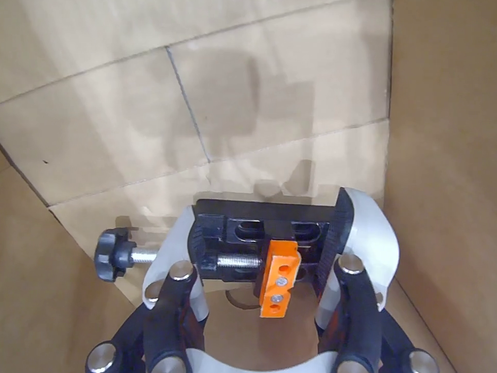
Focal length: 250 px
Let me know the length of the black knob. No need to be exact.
Approximately 3 cm
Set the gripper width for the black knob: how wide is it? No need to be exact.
Approximately 2 cm
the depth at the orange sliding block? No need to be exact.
Approximately 14 cm
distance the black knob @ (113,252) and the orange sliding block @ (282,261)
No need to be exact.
Approximately 11 cm
